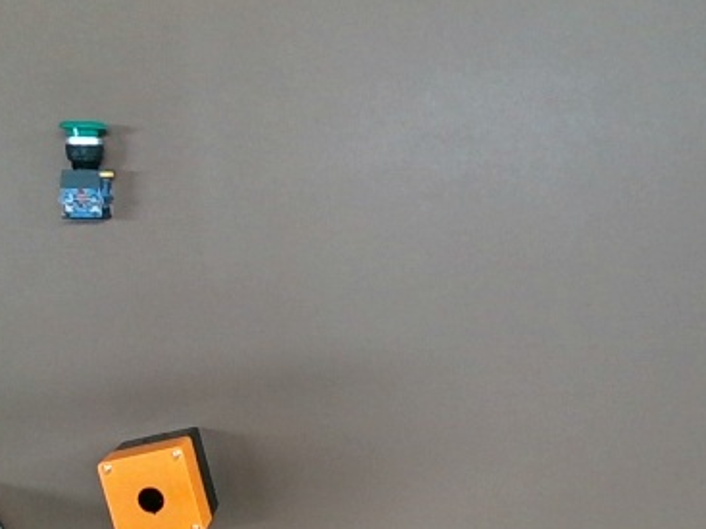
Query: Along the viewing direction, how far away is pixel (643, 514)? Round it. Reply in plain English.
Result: Maybe 25 in.
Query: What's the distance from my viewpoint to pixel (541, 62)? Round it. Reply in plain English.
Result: 25 in from the camera.
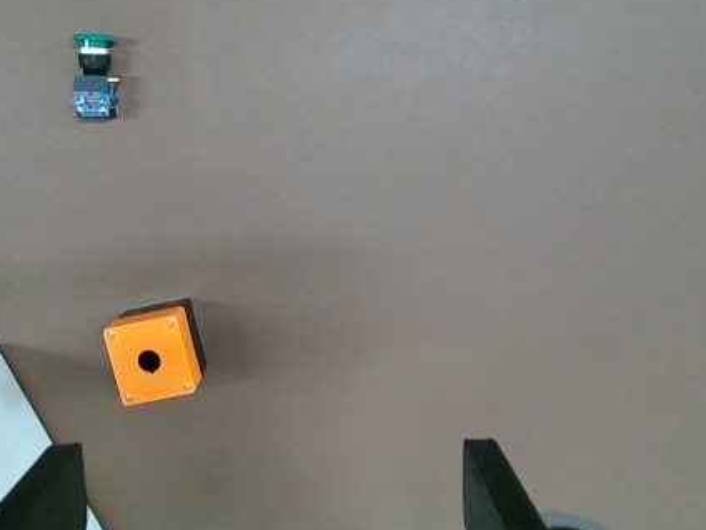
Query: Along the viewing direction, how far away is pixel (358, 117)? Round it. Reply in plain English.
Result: Maybe 24 in.
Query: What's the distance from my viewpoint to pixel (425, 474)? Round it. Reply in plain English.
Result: 28 in from the camera.
